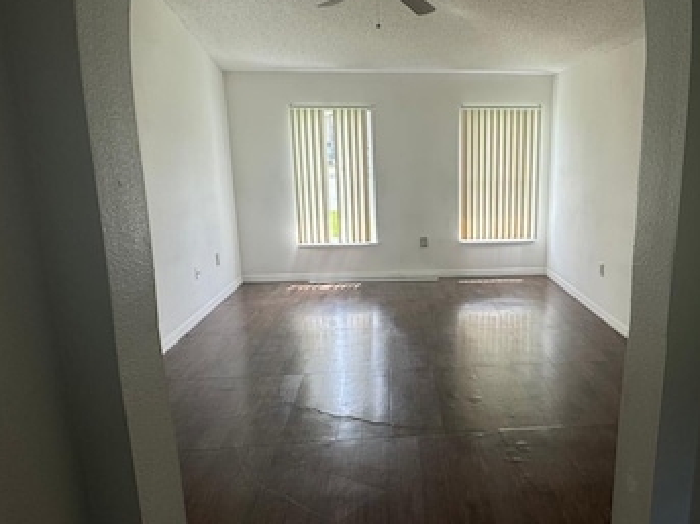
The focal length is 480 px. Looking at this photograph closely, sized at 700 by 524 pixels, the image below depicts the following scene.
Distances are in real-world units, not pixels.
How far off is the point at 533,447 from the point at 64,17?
2.53 metres

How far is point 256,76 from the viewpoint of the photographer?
5.85m

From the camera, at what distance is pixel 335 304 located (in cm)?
530

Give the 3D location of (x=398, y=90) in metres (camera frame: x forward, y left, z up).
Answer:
(5.66, -0.66, 2.02)

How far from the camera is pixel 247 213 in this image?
6.15m

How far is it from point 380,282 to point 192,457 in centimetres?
362

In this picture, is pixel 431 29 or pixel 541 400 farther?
pixel 431 29

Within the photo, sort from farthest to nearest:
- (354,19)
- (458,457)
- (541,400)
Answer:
1. (354,19)
2. (541,400)
3. (458,457)

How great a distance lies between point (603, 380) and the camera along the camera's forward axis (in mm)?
3048

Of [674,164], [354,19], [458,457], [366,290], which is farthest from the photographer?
[366,290]

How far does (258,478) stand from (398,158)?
4200mm

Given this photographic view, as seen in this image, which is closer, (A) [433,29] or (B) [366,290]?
(A) [433,29]

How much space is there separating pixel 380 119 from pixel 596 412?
13.8 ft

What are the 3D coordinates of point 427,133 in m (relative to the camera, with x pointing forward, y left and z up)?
(5.72, -1.01, 1.55)

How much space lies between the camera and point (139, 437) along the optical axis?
912 millimetres

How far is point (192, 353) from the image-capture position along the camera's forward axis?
4199mm

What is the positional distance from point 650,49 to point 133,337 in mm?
1028

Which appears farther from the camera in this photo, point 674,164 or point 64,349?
point 64,349

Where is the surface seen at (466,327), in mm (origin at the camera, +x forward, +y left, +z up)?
(4320, -1133, -610)

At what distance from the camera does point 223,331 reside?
15.4 ft

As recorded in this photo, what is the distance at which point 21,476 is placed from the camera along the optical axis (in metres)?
0.79

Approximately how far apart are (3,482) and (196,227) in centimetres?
428

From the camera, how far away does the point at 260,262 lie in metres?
6.27
